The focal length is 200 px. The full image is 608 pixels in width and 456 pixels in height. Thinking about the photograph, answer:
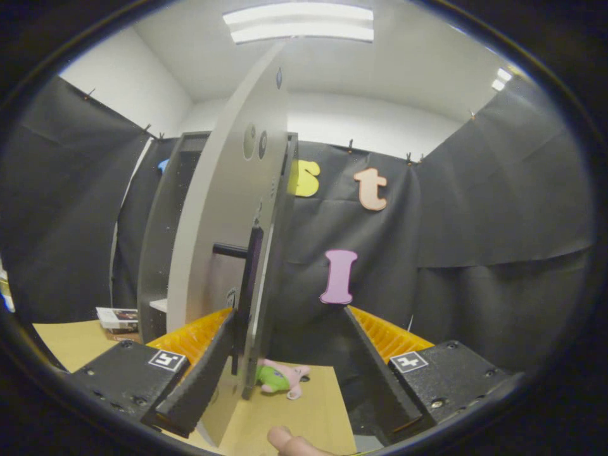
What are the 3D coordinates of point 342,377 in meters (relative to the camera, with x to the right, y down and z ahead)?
(0.228, 0.910, 0.777)

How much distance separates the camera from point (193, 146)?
22.53 inches

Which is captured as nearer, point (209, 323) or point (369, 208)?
point (209, 323)

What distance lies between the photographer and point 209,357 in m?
0.08

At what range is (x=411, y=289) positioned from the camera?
0.85 metres

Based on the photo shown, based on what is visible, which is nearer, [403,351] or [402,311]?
[403,351]

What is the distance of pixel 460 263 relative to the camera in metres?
0.62

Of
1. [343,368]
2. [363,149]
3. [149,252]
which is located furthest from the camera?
[363,149]

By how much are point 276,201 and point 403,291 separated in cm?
77.8

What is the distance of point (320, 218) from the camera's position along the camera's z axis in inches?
39.83

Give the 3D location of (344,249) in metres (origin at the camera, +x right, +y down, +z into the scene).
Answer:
(0.191, 0.114, 0.952)

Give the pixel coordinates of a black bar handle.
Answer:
(251, 266)

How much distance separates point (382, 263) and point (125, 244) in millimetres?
1513

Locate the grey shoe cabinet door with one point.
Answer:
(222, 209)

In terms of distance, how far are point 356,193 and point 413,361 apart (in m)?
1.03

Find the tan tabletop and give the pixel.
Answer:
[314, 411]

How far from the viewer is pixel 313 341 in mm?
851

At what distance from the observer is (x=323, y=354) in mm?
829

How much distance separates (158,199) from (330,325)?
92.8 cm

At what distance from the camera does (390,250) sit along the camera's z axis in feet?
3.06
